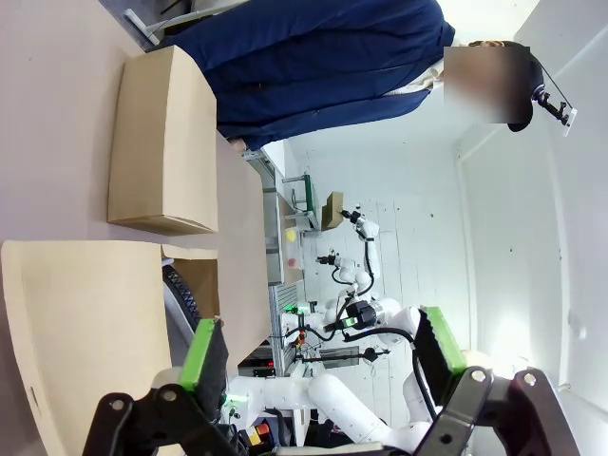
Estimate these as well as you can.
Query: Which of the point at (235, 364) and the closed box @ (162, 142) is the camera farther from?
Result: The point at (235, 364).
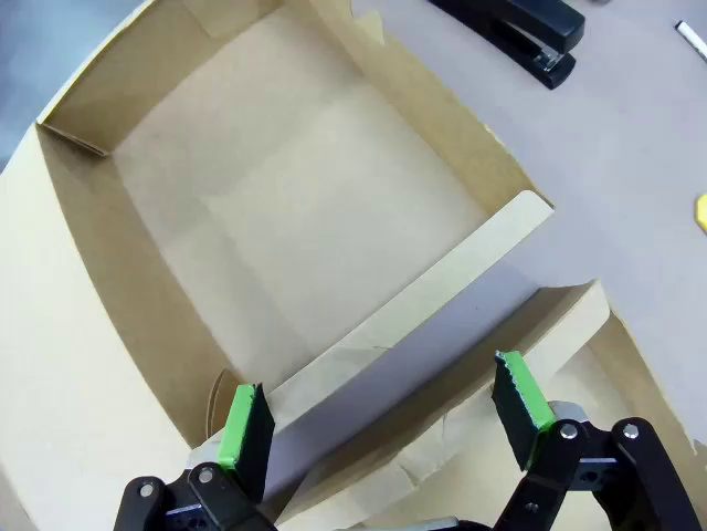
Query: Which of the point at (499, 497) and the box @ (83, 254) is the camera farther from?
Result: The point at (499, 497).
